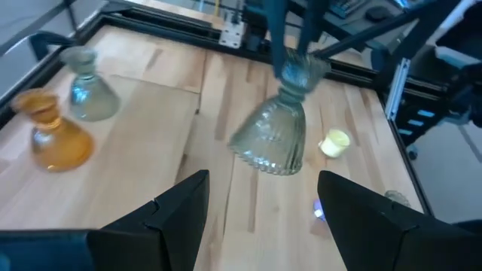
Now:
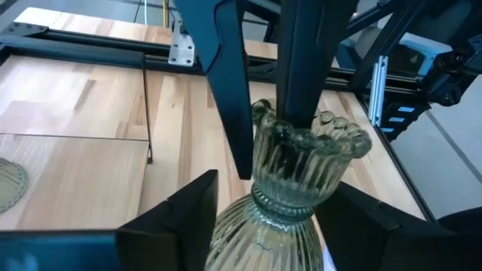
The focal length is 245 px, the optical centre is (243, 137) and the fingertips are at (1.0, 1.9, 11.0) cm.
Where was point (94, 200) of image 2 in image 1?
[159, 126]
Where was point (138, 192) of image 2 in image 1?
[189, 126]
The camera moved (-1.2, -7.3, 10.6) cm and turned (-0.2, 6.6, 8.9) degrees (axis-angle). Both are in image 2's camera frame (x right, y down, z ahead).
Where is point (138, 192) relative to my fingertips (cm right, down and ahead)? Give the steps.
In image 1: (189, 126)
Lens distortion: small
With the camera's turn undone = (189, 126) rotated by (0.2, -6.6, -8.9) degrees = (157, 136)
Shift in y = 136 - 192 = -56 px
Pixels from centre = 136 - 137 = -1 px
Depth = (focal length * move down - pixels from centre * move ahead) / shift = (245 * (-7.3) - (-1) * 10.6) / (-56) = (-1788.5 - (-10.6)) / (-56) = -1777.9 / (-56) = 31.7 cm
Right of the camera = (x - centre x) * depth / focal length = (138 - 243) * 31.7 / 245 = -13.6 cm
Down from the camera = (y - centre y) * depth / focal length = (192 - 137) * 31.7 / 245 = 7.1 cm
Offset = (right, down, depth) - fingertips = (-13.6, 7.1, 31.7) - (1.0, 1.9, 11.0) = (-14.6, 5.2, 20.7) cm
Between the fingers? no
